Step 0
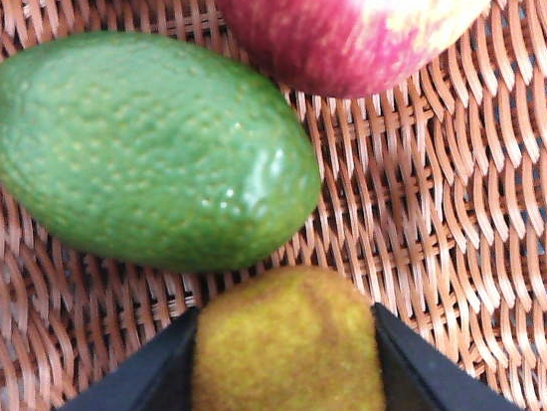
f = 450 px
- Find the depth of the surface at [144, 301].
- Roughly 14.6 centimeters.
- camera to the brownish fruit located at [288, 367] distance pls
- Somewhere near 9.8 centimeters.
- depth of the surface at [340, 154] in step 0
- The surface at [340, 154] in step 0 sits about 15.5 centimeters away.
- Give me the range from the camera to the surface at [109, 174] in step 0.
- About 9.8 centimeters.
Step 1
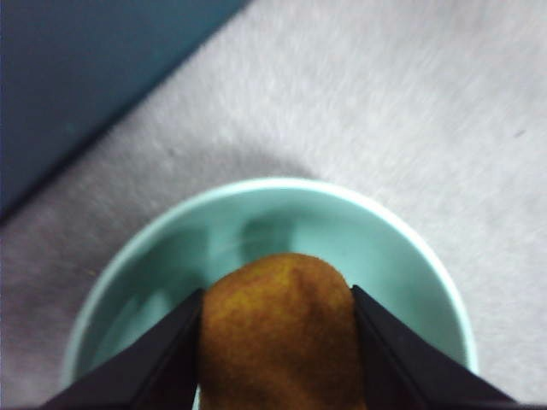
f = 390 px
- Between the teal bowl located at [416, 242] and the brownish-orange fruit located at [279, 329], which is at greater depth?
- The teal bowl.
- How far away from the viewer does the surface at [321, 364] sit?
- That's 9.3 centimeters.
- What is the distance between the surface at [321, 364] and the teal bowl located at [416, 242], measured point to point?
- Around 6.4 centimeters, point to point.
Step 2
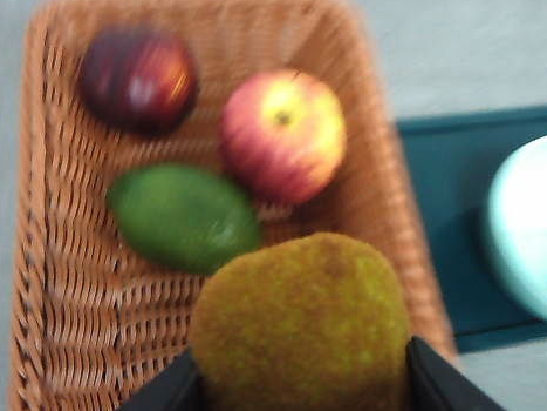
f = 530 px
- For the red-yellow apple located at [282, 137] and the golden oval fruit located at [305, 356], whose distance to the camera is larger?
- The more distant is the red-yellow apple.
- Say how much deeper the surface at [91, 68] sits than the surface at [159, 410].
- Roughly 21.9 centimeters.
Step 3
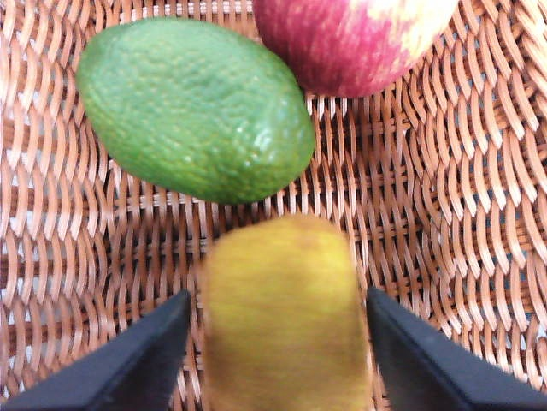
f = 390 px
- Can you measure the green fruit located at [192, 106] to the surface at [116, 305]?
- It's about 8.7 centimeters.
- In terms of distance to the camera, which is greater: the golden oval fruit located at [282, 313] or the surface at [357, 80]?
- The surface at [357, 80] is further.
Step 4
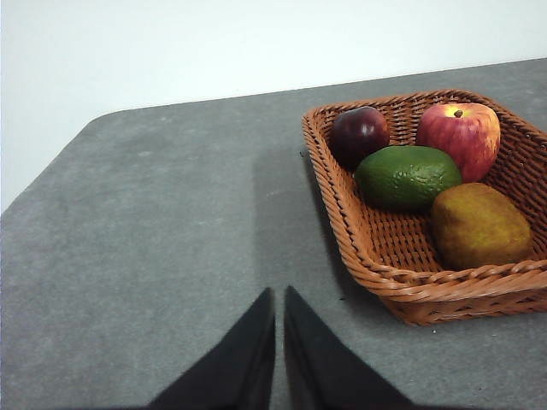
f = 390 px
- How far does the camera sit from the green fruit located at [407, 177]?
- Estimated at 30.5 centimeters.
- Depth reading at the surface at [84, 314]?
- About 28.7 centimeters.
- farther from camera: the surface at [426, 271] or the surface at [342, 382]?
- It would be the surface at [426, 271].
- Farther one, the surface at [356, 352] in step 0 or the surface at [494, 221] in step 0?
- The surface at [494, 221] in step 0 is the farther one.
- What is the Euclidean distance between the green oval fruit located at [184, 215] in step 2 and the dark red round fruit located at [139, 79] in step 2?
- Straight line: 8.3 centimeters.
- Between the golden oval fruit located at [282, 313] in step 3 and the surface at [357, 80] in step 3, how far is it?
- About 8.3 centimeters.
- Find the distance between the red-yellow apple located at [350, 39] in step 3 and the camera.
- It's 11.9 centimeters away.
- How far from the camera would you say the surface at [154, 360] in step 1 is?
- Its depth is about 8.1 centimeters.
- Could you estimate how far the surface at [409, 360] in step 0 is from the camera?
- Roughly 8.9 centimeters.
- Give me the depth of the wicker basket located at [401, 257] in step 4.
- About 28.9 centimeters from the camera.
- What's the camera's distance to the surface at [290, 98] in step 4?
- That's 67.1 centimeters.
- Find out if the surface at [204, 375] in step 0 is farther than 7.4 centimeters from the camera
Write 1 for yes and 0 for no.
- 1
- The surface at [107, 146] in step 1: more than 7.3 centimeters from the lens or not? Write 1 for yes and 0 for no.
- 1
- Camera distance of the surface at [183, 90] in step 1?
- Estimated at 18.0 centimeters.
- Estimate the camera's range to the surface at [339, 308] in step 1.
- Around 10.0 centimeters.
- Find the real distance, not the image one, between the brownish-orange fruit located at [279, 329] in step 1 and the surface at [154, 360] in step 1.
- Around 2.8 centimeters, point to point.
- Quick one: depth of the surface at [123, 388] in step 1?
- Maybe 7.2 centimeters.
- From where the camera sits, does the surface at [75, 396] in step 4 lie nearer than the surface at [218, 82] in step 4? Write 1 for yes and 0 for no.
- 1
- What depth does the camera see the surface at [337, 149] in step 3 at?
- That's 17.1 centimeters.
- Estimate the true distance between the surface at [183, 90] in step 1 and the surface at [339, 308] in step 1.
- Around 12.8 centimeters.
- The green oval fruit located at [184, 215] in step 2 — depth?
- Its depth is about 26.8 centimeters.
